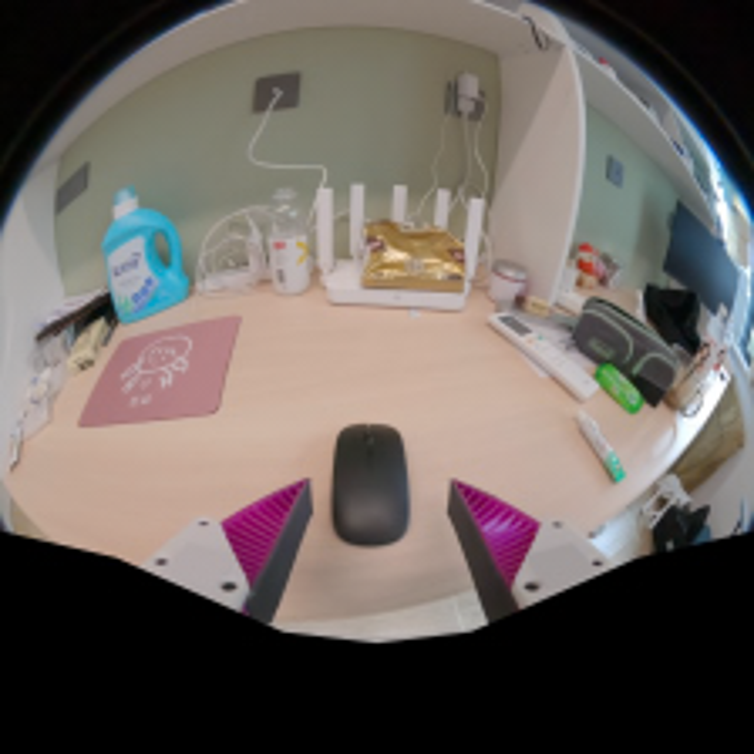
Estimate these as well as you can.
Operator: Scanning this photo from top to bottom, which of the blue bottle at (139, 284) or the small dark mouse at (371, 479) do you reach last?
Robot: the small dark mouse
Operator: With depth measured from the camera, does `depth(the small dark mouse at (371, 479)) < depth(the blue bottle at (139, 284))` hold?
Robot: yes
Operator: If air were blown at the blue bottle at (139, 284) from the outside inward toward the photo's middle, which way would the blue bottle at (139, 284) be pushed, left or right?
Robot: right
